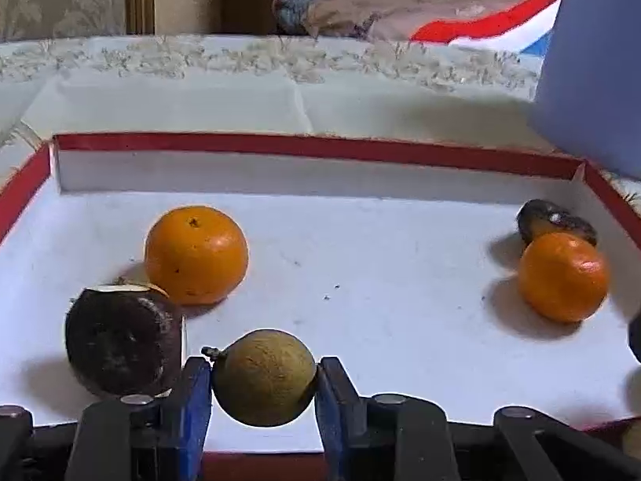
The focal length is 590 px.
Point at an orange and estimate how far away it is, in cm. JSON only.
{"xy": [195, 248], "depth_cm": 23.1}
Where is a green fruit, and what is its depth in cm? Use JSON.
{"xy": [261, 380], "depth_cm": 13.4}
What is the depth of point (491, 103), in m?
0.484
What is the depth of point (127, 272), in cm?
26.1
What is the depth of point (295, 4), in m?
1.094
